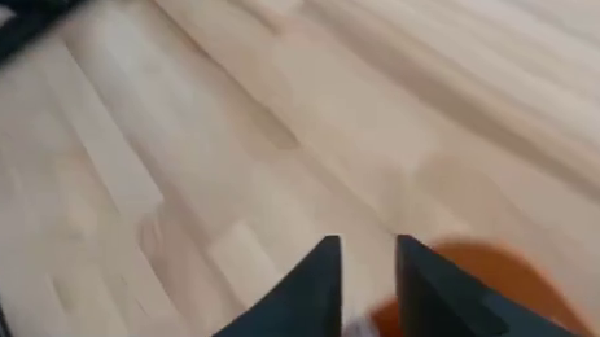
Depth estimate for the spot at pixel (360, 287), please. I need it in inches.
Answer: ~12.9 inches
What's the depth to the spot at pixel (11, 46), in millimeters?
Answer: ~660 millimeters
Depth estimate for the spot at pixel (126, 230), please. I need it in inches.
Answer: ~17.2 inches
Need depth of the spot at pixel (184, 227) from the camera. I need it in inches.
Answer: ~16.3 inches
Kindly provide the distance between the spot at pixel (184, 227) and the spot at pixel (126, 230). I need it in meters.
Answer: ~0.068 meters
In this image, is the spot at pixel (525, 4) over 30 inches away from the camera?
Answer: no
